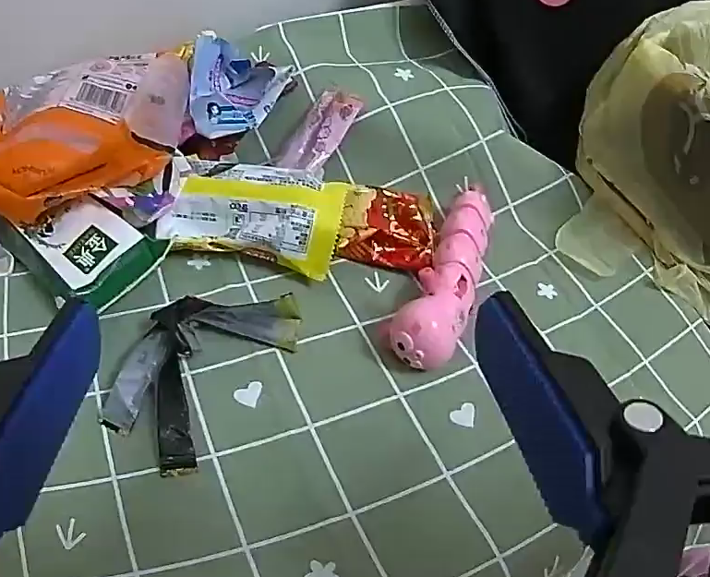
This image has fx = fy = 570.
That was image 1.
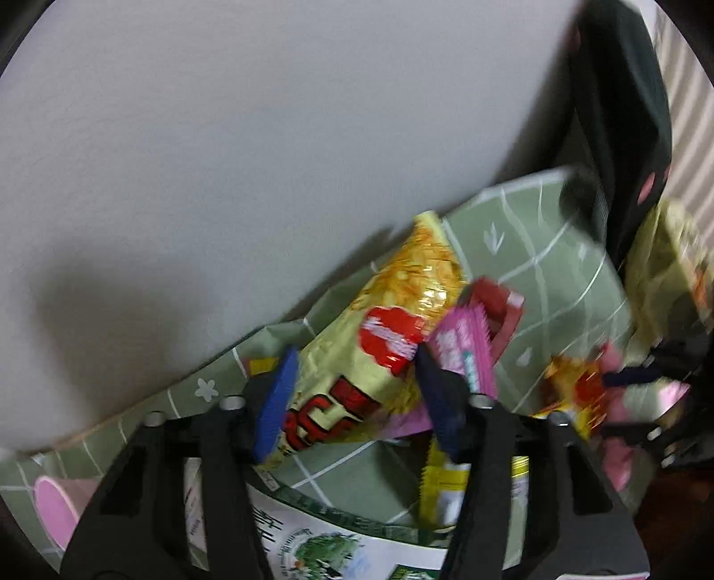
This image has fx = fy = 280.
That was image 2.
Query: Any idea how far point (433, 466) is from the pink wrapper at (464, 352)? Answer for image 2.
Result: 2.4 inches
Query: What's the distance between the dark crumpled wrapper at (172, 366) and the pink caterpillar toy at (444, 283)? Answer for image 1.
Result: 5.8 inches
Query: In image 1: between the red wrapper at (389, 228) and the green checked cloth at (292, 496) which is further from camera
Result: the red wrapper
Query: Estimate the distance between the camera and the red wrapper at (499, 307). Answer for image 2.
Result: 5.8 inches
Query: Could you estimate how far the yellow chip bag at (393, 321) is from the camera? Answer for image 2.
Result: 4.6 inches
